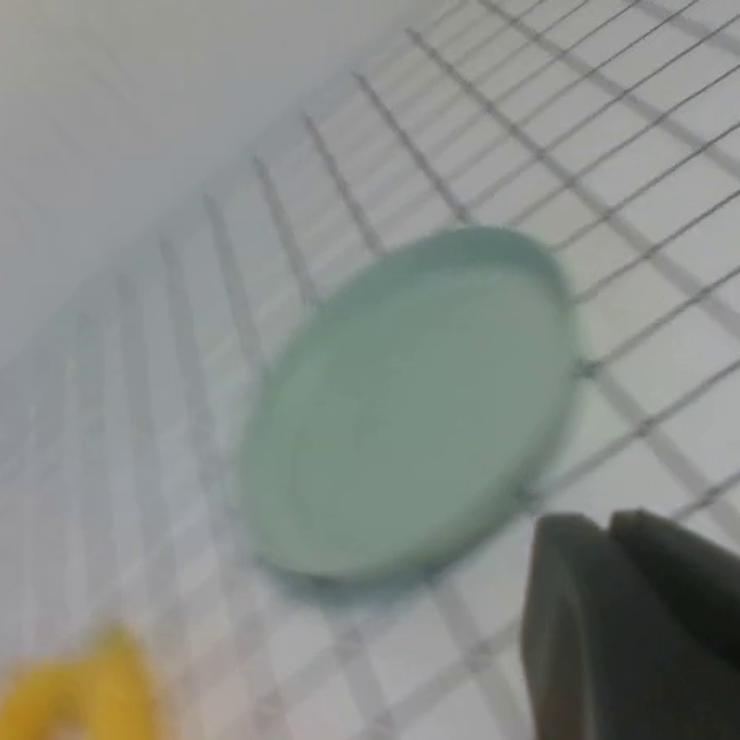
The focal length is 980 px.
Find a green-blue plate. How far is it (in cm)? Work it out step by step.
Position in the image: (414, 406)
Endpoints: (251, 535), (569, 294)
Apparent size = √((569 − 251)² + (535 − 294)²) = 399 px
Physical size ≈ 17.3 cm
Distance = focal length × physical size ÷ apparent size = 980 × 17.3 ÷ 399 = 42.5 cm
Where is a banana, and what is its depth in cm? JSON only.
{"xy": [67, 711], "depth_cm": 49.6}
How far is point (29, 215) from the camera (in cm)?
76.0
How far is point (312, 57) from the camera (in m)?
0.708
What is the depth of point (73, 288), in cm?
80.0
